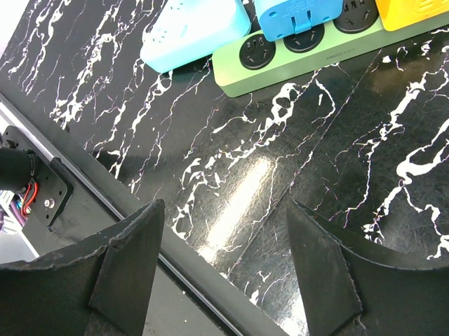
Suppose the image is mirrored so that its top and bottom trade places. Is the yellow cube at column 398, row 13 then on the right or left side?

Right.

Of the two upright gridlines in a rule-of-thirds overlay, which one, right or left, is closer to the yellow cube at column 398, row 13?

Right.

